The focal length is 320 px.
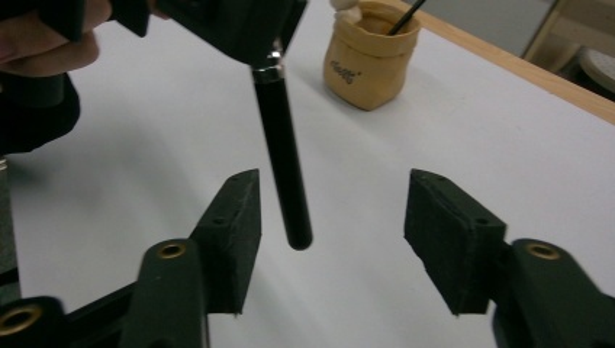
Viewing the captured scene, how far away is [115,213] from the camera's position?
0.221m

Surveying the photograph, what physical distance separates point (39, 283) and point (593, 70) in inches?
79.31

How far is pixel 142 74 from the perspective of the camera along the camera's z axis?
33.7 centimetres

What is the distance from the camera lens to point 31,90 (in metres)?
0.171

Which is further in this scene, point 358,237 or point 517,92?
point 517,92

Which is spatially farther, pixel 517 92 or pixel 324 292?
pixel 517 92

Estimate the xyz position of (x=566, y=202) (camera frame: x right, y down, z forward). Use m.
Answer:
(0.208, 0.023, 0.251)

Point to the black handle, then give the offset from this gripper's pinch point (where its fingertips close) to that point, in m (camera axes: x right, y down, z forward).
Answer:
[285, 164], offset (-0.017, -0.010, 0.008)

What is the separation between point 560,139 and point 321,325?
0.959ft

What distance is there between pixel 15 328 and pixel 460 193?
99mm

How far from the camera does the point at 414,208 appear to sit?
0.099 meters

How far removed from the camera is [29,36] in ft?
0.442

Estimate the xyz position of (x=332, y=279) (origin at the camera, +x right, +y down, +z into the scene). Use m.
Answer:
(0.016, 0.067, 0.198)

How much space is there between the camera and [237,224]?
0.076 metres

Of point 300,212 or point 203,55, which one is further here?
point 203,55

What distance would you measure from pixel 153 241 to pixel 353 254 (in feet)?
0.438

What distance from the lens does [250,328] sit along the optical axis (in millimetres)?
177

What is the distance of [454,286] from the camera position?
0.078 metres
